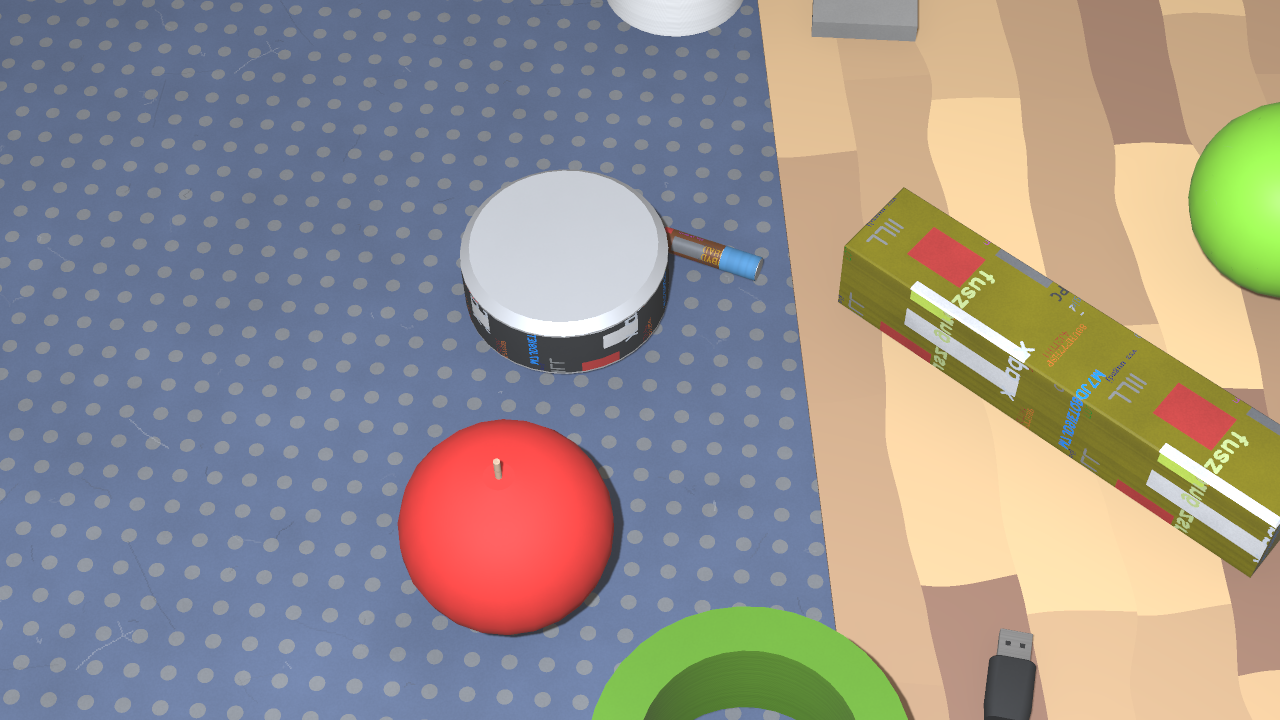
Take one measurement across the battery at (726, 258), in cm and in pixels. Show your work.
Real span: about 4.2 cm
Opposite edges: (667, 239), (760, 269)
Span in the image = sqrt((760 - 667)^2 + (269 - 239)^2) = 98 px
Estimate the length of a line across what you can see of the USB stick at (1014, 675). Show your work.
Real span: about 1.7 cm
Opposite edges: (987, 673), (1034, 678)
Span in the image = sqrt((1034 - 987)^2 + (678 - 673)^2) = 47 px
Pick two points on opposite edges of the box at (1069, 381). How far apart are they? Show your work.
Real span: about 5.4 cm
Opposite edges: (1035, 433), (1111, 319)
Span in the image = sqrt((1111 - 1035)^2 + (433 - 319)^2) = 137 px
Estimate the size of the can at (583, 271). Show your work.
Real span: about 8.3 cm
Opposite edges: (461, 271), (668, 271)
Span in the image = 668 - 461 = 207 px
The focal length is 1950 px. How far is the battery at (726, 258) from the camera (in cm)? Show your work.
Distance = focal length * real span / span in the image = 1950 * 4.2 / 98 = 83.6 cm
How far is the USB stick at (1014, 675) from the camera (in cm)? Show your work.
Distance = focal length * real span / span in the image = 1950 * 1.7 / 47 = 70.5 cm
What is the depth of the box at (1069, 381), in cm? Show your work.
Distance = focal length * real span / span in the image = 1950 * 5.4 / 137 = 76.9 cm
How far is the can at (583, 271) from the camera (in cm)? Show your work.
Distance = focal length * real span / span in the image = 1950 * 8.3 / 207 = 78.2 cm
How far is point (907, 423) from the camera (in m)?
0.781
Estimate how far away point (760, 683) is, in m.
0.696
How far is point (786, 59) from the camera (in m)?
0.890
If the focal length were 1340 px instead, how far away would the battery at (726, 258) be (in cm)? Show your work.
Distance = focal length * real span / span in the image = 1340 * 4.2 / 98 = 57.4 cm
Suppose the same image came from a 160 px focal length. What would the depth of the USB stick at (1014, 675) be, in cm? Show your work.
Distance = focal length * real span / span in the image = 160 * 1.7 / 47 = 5.8 cm
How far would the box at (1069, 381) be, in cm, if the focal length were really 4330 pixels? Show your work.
Distance = focal length * real span / span in the image = 4330 * 5.4 / 137 = 170.7 cm
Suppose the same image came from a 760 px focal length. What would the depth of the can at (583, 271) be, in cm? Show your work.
Distance = focal length * real span / span in the image = 760 * 8.3 / 207 = 30.5 cm
